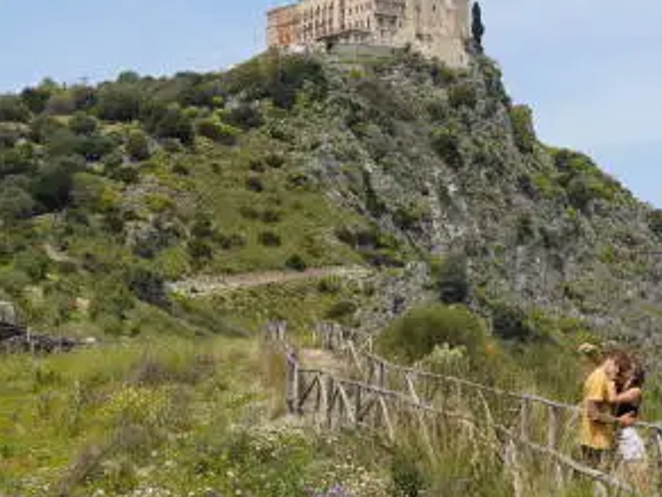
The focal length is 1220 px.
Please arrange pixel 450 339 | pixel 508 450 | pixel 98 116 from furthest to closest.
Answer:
pixel 98 116, pixel 450 339, pixel 508 450

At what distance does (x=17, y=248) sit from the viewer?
4863 centimetres

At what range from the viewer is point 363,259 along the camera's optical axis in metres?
67.7

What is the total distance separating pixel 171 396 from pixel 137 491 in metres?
7.76

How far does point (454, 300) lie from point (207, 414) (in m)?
49.0

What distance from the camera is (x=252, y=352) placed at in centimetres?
2589

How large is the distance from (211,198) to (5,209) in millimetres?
13965

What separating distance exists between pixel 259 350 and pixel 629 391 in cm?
1534

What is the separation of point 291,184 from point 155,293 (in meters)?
26.7

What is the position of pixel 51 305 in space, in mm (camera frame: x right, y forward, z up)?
(-8429, 38029, -1706)

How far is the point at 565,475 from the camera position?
29.9 feet

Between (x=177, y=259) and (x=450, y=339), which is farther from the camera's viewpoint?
(x=177, y=259)

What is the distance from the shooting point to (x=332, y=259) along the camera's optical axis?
214ft

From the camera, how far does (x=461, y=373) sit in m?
15.4

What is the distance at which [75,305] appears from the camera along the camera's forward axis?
40008 millimetres

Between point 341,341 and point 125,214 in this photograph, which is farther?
point 125,214

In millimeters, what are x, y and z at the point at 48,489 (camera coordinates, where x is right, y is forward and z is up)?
(-2965, 13331, -2539)

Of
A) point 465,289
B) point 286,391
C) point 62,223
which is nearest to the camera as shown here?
point 286,391

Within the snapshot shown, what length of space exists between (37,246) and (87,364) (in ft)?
91.3

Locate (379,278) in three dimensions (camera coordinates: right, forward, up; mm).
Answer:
(2520, 62809, -1518)

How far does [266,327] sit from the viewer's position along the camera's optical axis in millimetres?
28993

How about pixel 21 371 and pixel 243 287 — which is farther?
pixel 243 287

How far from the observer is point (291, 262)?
62.5m
